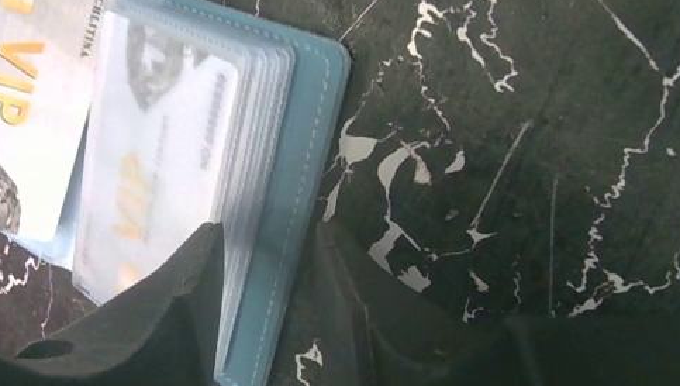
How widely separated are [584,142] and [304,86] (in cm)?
6.2

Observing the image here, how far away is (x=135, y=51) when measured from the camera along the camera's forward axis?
154 mm

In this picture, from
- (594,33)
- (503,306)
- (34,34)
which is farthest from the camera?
(34,34)

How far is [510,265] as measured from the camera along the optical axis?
0.441 ft

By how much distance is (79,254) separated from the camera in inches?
7.36

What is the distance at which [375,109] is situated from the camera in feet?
0.46

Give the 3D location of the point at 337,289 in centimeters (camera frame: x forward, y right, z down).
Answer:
(10.1, -0.1, 1.6)

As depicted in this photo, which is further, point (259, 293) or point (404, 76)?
point (259, 293)

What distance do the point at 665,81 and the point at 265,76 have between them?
8.0 cm

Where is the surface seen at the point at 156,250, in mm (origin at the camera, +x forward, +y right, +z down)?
(167, -51, 16)

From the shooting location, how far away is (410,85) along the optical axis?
0.14 m

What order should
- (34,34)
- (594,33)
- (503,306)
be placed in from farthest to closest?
(34,34)
(503,306)
(594,33)

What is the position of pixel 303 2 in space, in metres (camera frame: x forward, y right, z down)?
(0.142, -0.009, -0.045)

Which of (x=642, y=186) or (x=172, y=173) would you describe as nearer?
(x=642, y=186)

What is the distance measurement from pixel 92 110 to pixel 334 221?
77mm

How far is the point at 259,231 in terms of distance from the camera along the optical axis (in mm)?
160

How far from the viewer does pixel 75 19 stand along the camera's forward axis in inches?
6.42

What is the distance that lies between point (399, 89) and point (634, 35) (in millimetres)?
46

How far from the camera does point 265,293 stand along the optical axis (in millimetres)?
165

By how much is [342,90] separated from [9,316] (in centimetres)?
18.5

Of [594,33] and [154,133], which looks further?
[154,133]

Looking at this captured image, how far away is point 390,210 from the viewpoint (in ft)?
0.47

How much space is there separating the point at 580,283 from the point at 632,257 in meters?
0.01
